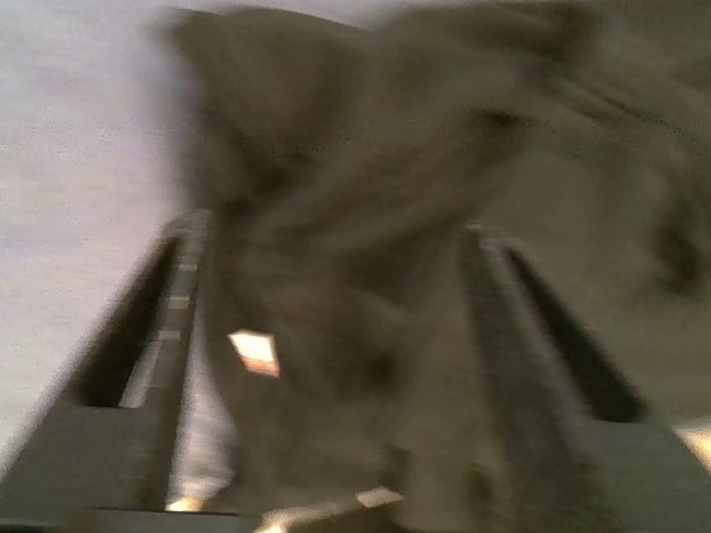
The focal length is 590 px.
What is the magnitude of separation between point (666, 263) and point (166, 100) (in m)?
0.205

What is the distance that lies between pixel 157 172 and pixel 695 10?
0.766 ft

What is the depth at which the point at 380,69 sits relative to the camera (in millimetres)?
218

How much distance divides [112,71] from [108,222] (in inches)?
2.15

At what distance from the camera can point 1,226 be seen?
0.194 metres

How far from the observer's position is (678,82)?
25.6 cm

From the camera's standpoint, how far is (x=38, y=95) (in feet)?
0.647

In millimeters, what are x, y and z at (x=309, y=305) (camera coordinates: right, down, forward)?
(-17, 14, 211)

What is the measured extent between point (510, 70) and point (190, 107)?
0.405ft

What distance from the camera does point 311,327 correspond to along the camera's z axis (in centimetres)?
21.2

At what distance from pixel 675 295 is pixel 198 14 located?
0.216 m

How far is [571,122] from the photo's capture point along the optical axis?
24.1 centimetres

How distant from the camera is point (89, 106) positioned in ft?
0.661

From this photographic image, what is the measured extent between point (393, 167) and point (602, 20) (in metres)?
0.109

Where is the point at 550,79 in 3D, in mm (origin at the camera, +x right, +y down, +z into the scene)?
(75, -73, 240)

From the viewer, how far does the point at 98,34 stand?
0.663ft

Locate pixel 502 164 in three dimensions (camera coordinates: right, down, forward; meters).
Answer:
(0.055, -0.039, 0.234)

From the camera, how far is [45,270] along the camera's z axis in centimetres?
19.8
